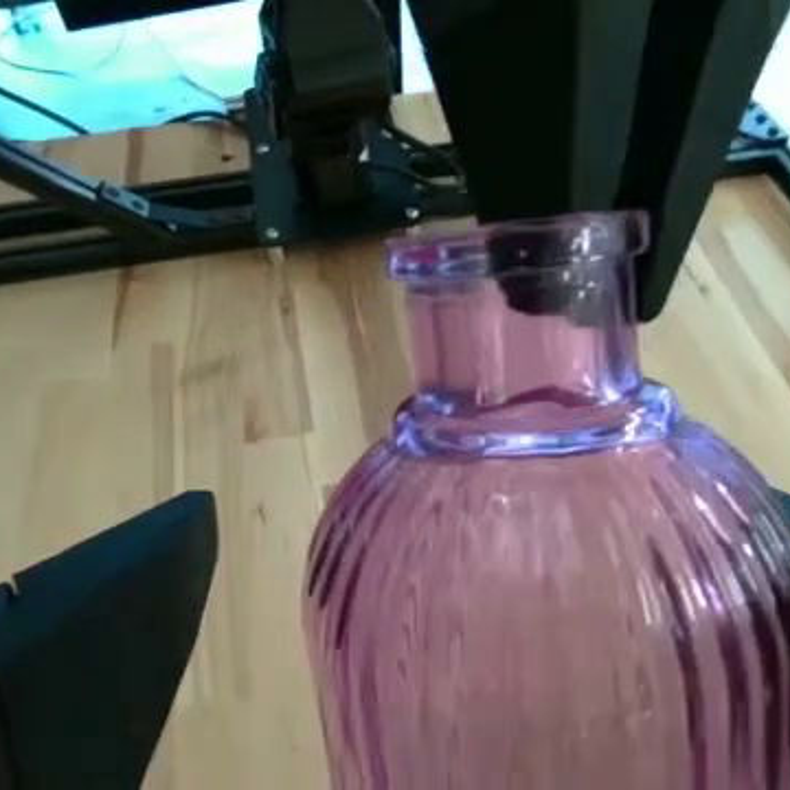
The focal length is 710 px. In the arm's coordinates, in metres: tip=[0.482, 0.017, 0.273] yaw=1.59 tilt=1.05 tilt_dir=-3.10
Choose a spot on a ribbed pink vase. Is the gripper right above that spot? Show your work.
Ribbed pink vase: at (556, 624)
Going straight down, the gripper lands at: (480, 515)
Error right in the picture ≈ 0.006 m
Error up in the picture ≈ -0.025 m
Picture right, in the arm's axes = (cos(yaw), sin(yaw)) = (cos(1.59), sin(1.59)) = (-0.019, 1.000)
Picture up, in the arm's axes = (-sin(yaw), cos(yaw)) = (-1.000, -0.019)
Move = error right · picture right + error up · picture up = 0.006 · (-0.019, 1.000) + (-0.025) · (-1.000, -0.019) = (0.025, 0.006) m
Goal = tip + move = (0.482, 0.017) + (0.025, 0.006) = (0.507, 0.023) m
Distance to move = √(0.025² + 0.006²) = 0.026 m
Lined up (within 0.02 m)? 0.026 ≥ 0.02, so no
